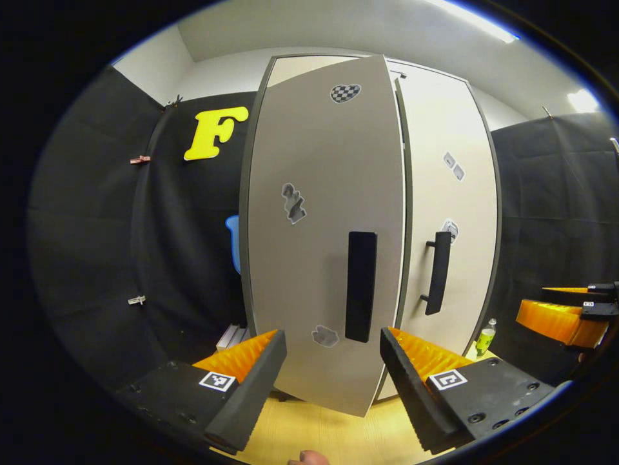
Which lies at a shorter distance from the camera: the point at (x=312, y=191) or the point at (x=250, y=174)? Reply in plain English.
=> The point at (x=312, y=191) is nearer the lens.
So how far is the point at (x=312, y=191) from the point at (x=160, y=258)? Reply in plain English.
=> Around 86.9 centimetres.
Along the viewing direction, how far away is the point at (x=347, y=216)? Reply in plain English.
=> The camera is 25.2 centimetres from the point at (x=347, y=216).
depth of the point at (x=160, y=258)
Reply in plain English.
=> The point at (x=160, y=258) sits about 76.5 centimetres away.
Can you measure the point at (x=402, y=356) to the point at (x=400, y=378)? Reply in plain English.
=> Looks like 1.7 centimetres.
How far away from the viewer does the point at (x=402, y=356) sit? Reply in plain English.
=> About 9.0 centimetres from the camera.
what is distance of the point at (x=232, y=215) to the camera
Reply in plain English.
=> 86.3 centimetres or so.
At what distance from the camera does the point at (x=400, y=378) appear? Reply in plain English.
=> I'd say 7.7 centimetres.
